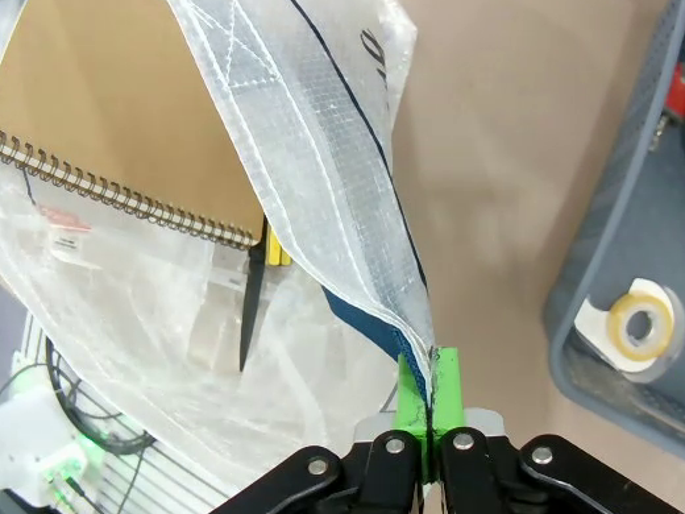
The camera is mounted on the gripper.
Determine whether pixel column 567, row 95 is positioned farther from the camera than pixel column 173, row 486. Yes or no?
no

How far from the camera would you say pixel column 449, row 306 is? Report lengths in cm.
34.3 centimeters

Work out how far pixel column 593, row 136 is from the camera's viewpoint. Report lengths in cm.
32.1 centimeters

